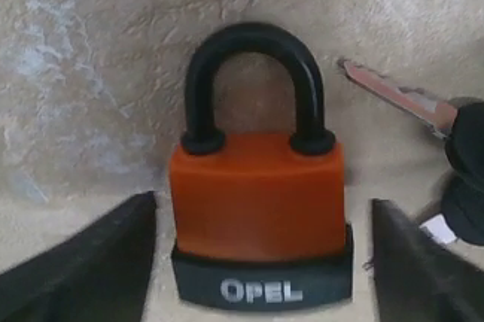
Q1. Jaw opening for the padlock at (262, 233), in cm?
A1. 4.0

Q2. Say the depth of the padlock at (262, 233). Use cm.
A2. 13.6

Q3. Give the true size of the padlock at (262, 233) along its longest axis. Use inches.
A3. 2.7

